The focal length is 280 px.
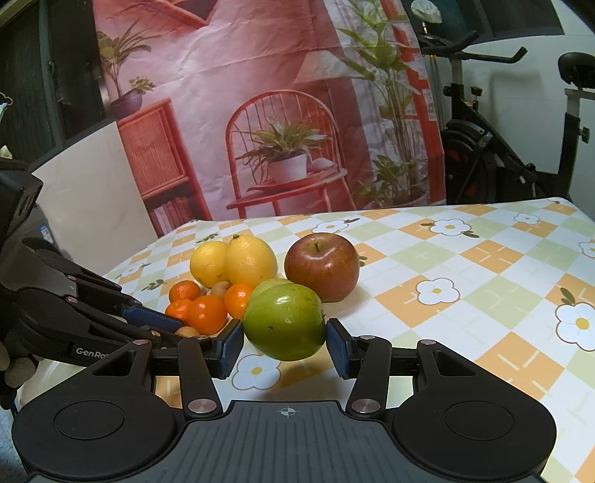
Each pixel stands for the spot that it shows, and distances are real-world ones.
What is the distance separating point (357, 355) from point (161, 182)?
2.973 ft

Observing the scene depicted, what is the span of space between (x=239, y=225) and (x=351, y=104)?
68.1 centimetres

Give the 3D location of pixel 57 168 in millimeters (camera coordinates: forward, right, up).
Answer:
(935, -1091, 443)

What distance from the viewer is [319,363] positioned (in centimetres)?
18.6

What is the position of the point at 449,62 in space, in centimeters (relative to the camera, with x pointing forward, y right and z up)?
(84.0, 72.9, 88.3)

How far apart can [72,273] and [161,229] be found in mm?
753

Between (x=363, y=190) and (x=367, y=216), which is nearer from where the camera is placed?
(x=367, y=216)

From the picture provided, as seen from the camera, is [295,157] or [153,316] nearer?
[153,316]

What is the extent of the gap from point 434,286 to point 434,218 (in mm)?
166

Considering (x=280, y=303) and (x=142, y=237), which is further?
(x=142, y=237)

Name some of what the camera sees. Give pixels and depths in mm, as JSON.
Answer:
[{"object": "exercise bike", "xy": [479, 162], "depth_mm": 902}, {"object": "worktop", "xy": [483, 267], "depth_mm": 215}]

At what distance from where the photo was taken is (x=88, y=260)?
1125 millimetres

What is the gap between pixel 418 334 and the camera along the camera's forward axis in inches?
7.03

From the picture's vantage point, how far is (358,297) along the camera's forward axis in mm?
241

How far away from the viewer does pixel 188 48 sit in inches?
26.91

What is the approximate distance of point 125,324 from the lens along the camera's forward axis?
0.169 m

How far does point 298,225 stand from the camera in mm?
463

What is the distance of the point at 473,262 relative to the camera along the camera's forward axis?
0.226m
